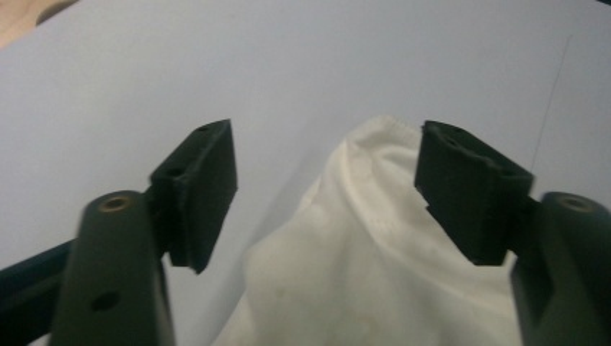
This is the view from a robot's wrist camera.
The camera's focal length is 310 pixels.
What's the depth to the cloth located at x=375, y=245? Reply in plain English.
14.5 centimeters or so.

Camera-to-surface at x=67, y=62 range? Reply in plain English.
Estimated at 18.3 centimeters.

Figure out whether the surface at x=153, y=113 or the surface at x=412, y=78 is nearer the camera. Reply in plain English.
Should be the surface at x=153, y=113.

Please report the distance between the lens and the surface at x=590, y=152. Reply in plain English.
It's roughly 18.9 centimeters from the lens.

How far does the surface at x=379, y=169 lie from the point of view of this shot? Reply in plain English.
Depth: 16.3 centimeters.

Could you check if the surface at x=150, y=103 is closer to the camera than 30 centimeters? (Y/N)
Y

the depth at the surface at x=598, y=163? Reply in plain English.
18.5 centimeters, roughly.

